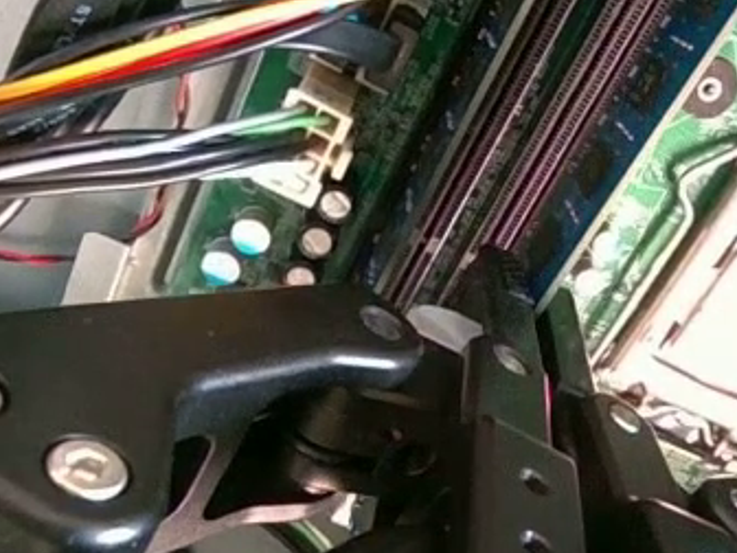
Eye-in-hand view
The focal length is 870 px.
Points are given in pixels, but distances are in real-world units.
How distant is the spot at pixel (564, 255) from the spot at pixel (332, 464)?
6.6 cm.

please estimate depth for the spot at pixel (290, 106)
15.1 cm.

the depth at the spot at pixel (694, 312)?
18.4 cm.

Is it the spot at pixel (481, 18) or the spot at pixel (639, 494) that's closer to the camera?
The spot at pixel (639, 494).

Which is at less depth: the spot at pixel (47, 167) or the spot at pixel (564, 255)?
The spot at pixel (47, 167).

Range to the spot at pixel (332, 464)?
11.4 cm.

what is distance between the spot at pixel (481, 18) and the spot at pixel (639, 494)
9.4 cm.

